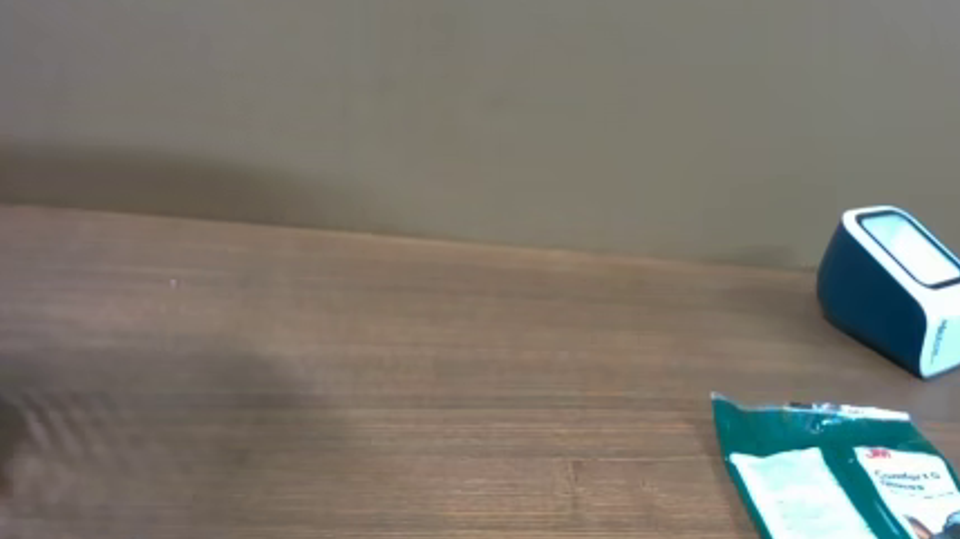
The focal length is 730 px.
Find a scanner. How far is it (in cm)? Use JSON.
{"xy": [900, 294], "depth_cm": 52.4}
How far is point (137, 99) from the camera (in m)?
0.531
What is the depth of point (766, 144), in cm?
61.4
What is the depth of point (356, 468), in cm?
36.0
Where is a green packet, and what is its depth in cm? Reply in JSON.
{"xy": [853, 537], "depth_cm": 35.1}
